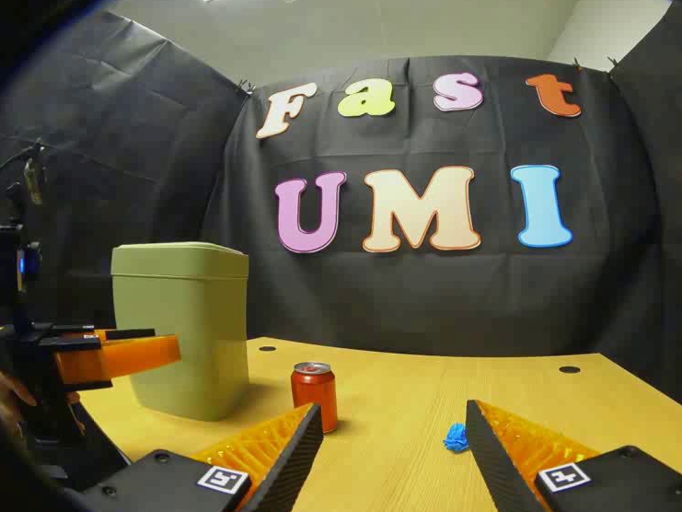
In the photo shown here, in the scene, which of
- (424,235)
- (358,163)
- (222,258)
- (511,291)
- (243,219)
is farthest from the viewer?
(243,219)

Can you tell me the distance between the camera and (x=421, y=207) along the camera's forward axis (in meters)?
0.869

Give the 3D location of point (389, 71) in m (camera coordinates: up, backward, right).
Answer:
(0.851, -0.994, 0.150)

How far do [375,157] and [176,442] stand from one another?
990mm

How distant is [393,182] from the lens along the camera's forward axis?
3.007 feet

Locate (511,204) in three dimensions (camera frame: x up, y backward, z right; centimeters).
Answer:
(18.2, -75.5, 47.3)

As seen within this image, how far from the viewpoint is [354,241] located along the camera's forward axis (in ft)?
3.115

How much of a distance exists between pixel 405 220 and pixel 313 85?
2.780ft

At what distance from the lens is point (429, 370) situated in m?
0.646

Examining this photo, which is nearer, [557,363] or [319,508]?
[319,508]

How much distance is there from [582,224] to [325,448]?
87.3 cm

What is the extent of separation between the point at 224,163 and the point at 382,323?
3.372 feet

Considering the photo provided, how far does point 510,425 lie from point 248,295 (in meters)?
1.131

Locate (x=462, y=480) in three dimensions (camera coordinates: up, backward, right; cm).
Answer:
(-26.5, -21.3, 11.8)

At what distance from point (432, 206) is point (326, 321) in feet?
1.743

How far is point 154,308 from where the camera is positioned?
0.364 metres

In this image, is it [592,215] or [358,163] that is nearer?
[592,215]

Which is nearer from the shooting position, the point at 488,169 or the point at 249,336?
the point at 488,169

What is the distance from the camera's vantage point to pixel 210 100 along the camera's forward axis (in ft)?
3.604

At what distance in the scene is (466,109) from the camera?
85.4 cm

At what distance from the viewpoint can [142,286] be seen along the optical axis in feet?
1.198

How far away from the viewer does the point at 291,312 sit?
3.401 feet

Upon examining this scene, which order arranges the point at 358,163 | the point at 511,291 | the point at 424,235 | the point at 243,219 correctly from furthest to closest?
the point at 243,219
the point at 358,163
the point at 424,235
the point at 511,291
